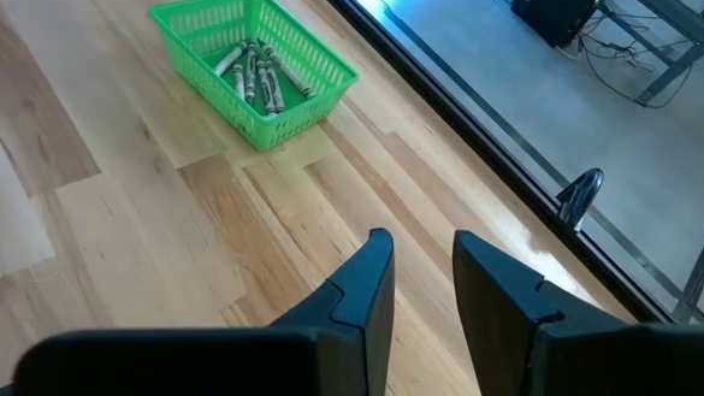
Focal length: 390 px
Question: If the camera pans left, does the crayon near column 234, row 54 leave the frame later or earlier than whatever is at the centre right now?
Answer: Later.

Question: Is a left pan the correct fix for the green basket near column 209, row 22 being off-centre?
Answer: Yes.

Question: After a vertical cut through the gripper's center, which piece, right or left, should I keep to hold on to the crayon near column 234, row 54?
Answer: Left.

